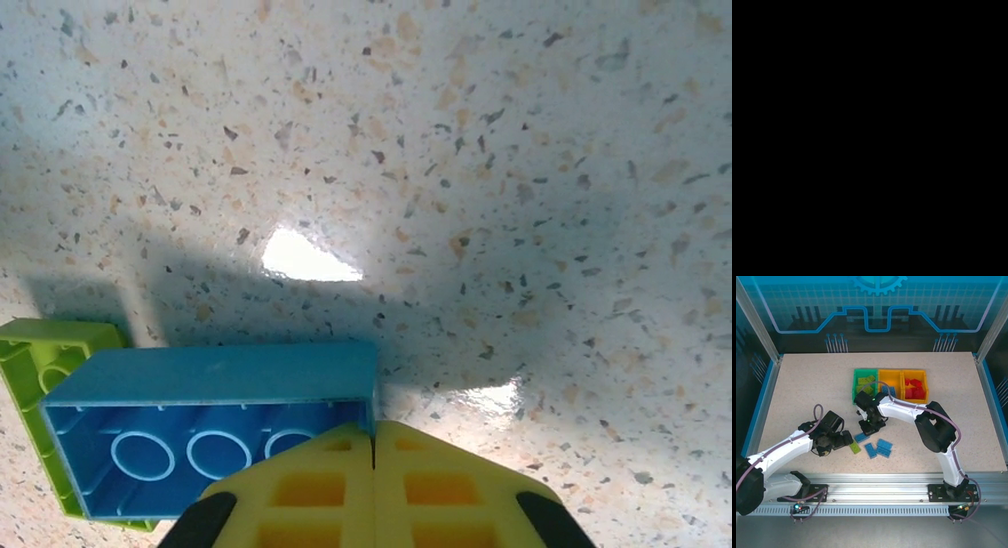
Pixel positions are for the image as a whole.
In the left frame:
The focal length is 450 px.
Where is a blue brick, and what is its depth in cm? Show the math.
Pixel: (212, 423)
Edges: (52, 439), (374, 423)
Span in pixels = √((374 − 52)² + (439 − 423)²) = 322 px
Physical span ≈ 6.5 cm
Distance from the camera = focal length × physical span ÷ span in pixels = 450 × 6.5 ÷ 322 = 9.1 cm
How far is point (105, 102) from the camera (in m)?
0.094
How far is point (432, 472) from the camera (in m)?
0.070
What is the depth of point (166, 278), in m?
0.109
